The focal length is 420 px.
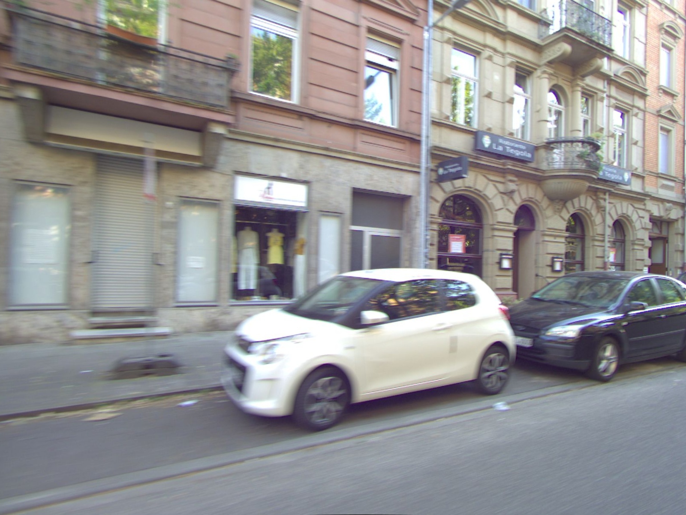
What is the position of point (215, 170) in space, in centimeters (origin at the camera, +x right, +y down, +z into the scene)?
(-252, -167, 856)

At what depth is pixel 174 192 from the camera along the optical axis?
323 inches

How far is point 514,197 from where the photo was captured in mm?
12736

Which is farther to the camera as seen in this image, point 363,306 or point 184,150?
point 184,150

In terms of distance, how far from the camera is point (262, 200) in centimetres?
905

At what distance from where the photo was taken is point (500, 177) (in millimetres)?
12470

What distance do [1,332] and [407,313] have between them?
21.5 ft

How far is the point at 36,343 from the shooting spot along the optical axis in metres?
7.10

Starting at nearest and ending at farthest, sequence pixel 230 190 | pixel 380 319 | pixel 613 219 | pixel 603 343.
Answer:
pixel 380 319, pixel 603 343, pixel 230 190, pixel 613 219

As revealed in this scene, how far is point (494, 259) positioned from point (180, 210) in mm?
8742

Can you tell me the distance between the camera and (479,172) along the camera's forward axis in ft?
39.8

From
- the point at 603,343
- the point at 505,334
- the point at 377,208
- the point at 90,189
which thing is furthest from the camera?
the point at 377,208

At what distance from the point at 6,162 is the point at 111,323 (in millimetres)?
2961

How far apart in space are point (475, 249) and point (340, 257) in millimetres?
5080

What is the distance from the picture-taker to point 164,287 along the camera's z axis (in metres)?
8.14

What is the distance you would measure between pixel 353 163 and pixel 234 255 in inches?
136

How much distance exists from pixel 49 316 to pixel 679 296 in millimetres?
10689

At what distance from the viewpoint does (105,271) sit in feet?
26.1

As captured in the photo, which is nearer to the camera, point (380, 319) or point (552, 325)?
point (380, 319)

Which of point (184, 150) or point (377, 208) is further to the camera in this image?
point (377, 208)

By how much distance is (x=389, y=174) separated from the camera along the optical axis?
1054 centimetres

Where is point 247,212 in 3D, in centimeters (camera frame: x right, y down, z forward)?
(-311, -143, 1408)

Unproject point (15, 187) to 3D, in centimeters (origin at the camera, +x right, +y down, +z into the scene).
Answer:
(-540, -111, 728)
